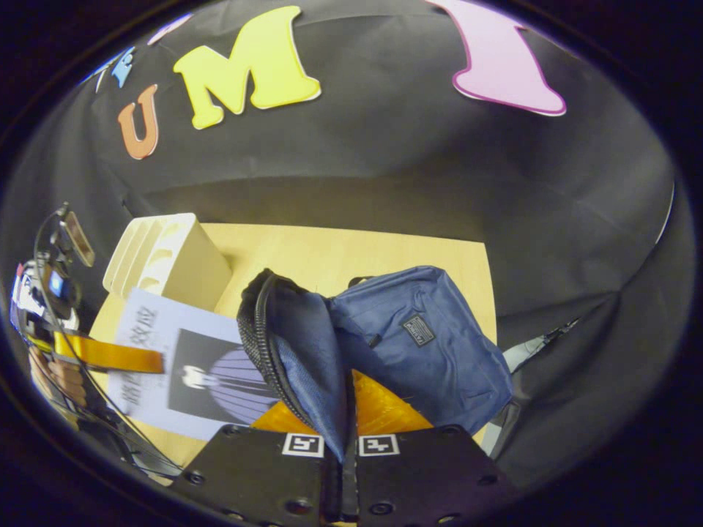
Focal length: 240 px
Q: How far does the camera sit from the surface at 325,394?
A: The surface at 325,394 sits about 9 centimeters away.
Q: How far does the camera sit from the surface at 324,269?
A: The surface at 324,269 sits about 51 centimeters away.
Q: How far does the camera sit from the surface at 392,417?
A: The surface at 392,417 sits about 8 centimeters away.
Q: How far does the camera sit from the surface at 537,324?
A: The surface at 537,324 sits about 45 centimeters away.
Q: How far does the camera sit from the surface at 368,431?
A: The surface at 368,431 sits about 7 centimeters away.
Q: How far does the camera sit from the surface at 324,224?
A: The surface at 324,224 sits about 57 centimeters away.
